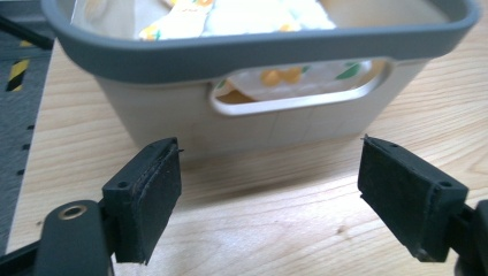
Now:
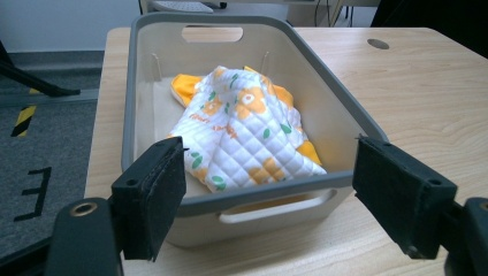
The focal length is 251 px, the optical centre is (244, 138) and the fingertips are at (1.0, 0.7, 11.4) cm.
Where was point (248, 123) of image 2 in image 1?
out of view
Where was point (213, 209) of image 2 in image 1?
[198, 74]
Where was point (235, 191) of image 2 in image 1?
[232, 37]
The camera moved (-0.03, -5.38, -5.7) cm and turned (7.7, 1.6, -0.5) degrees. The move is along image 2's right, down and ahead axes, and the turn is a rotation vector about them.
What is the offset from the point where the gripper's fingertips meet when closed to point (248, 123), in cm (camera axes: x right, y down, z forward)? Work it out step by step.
Match in image 1: out of view, so can't triangulate
Depth by eye ~ 18.6 cm
Right of the camera = (x - centre x) * depth / focal length = (248 - 244) * 18.6 / 251 = 0.3 cm
Down from the camera = (y - centre y) * depth / focal length = (123 - 138) * 18.6 / 251 = -1.1 cm
From the fingertips = (right, down, depth) - fingertips = (0.3, -1.1, 18.6) - (1.0, 0.7, 11.4) = (-0.7, -1.8, 7.2) cm
Between the fingers? no
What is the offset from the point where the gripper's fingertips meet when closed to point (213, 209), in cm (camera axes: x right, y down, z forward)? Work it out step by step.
Match in image 1: (198, 74)
Lens distortion: small
Without the rotation = (198, 74) rotated by (-7.7, -1.6, 0.5) degrees = (192, 108)
Parallax in y = 108 - 209 = -101 px
Pixels from centre = 108 - 138 = -30 px
Depth = (focal length * move down - pixels from centre * move ahead) / parallax = (251 * (-5.38) - (-30) * (-5.7)) / (-101) = (-1350.38 - 171) / (-101) = -1521.38 / (-101) = 15.1 cm
Right of the camera = (x - centre x) * depth / focal length = (213 - 244) * 15.1 / 251 = -1.9 cm
Down from the camera = (y - centre y) * depth / focal length = (209 - 138) * 15.1 / 251 = 4.3 cm
From the fingertips = (right, down, depth) - fingertips = (-1.9, 4.3, 15.1) - (1.0, 0.7, 11.4) = (-2.9, 3.6, 3.7) cm
Between the fingers? no
